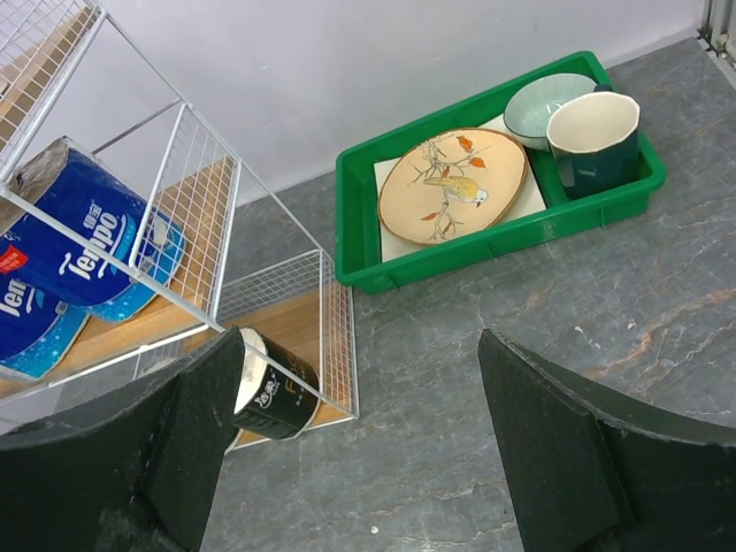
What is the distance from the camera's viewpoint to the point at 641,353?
418 millimetres

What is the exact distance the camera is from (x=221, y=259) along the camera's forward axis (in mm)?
372

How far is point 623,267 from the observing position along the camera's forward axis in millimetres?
468

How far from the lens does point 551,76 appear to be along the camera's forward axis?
569mm

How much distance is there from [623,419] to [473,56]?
0.677 meters

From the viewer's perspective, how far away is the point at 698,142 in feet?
1.646

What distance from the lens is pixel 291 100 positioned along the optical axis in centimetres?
70.8

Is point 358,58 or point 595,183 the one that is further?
point 358,58

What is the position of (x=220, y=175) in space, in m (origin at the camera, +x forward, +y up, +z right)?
(0.437, 0.099, -0.142)

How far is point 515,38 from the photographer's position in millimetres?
626

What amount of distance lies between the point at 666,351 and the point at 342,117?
1.833 feet

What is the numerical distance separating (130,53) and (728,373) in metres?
0.810

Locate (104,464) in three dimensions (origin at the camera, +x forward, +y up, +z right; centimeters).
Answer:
(7.0, -3.0, -4.1)

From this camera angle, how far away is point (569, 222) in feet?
1.594

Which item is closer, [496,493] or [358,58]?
[496,493]

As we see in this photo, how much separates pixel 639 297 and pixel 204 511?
0.459m

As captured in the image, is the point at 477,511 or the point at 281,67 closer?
the point at 477,511
